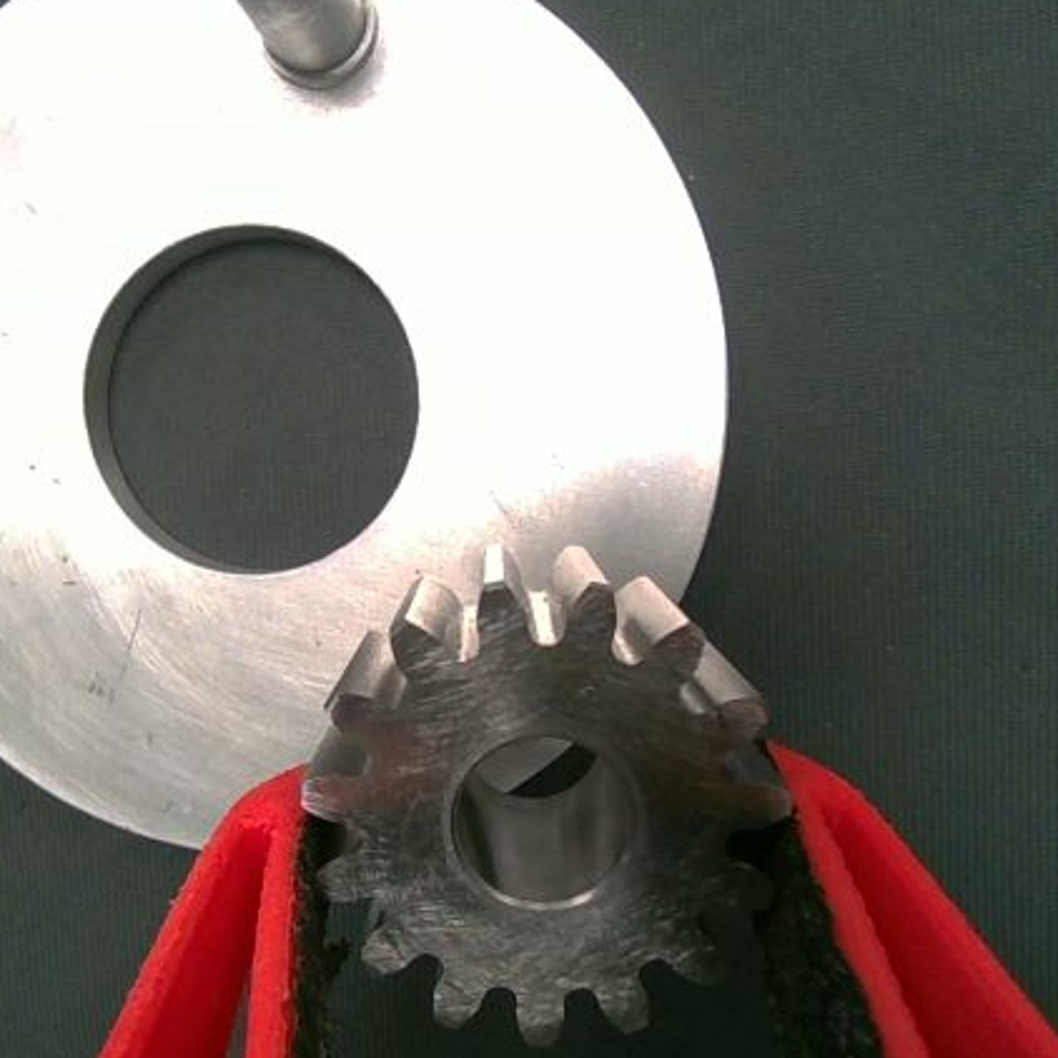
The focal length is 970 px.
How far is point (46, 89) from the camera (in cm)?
13.9
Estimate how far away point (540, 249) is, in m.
0.13
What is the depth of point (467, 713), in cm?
7.8
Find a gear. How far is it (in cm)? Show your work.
Location: (540, 888)
Opposite edges: (364, 640), (719, 962)
Size in pixels = √((719 - 364)² + (962 - 640)²) = 479 px
True size ≈ 4.1 cm
Distance = focal length · true size / size in pixels = 970 · 4.1 / 479 = 8.3 cm
